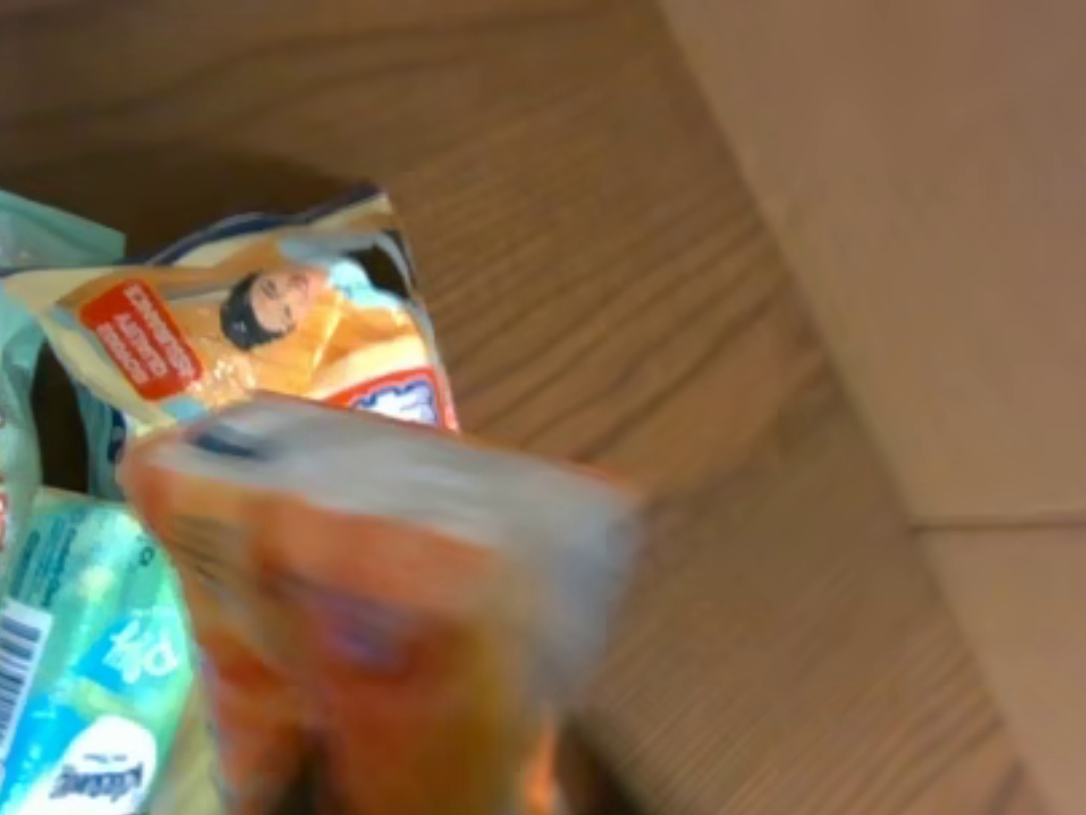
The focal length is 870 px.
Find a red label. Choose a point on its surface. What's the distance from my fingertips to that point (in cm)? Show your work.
Where the fingertips would meet: pixel (425, 799), depth ~ 9.5 cm
Red label: pixel (127, 317), depth ~ 19.7 cm
Ahead = object depth - fingertip depth = 19.7 - 9.5 = 10.2 cm
Right of the fingertips ~ -6.8 cm
Down from the fingertips ~ -7.1 cm
Straight-line distance = sqrt(ahead**2 + right**2 + down**2) = sqrt(10.2**2 + (-6.8)**2 + (-7.1)**2) = 14.2 cm
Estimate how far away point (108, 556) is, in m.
0.187
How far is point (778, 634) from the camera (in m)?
0.339
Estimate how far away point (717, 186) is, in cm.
35.4
